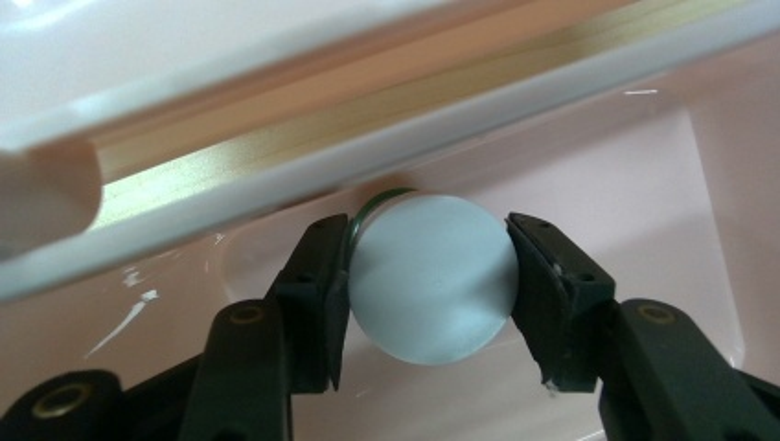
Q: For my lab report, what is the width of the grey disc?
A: 3.9cm
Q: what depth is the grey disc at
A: 9.1cm
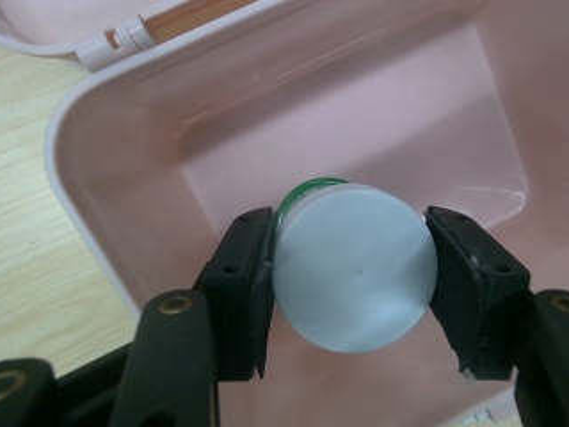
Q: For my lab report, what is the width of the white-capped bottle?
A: 3.9cm
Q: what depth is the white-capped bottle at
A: 9.2cm
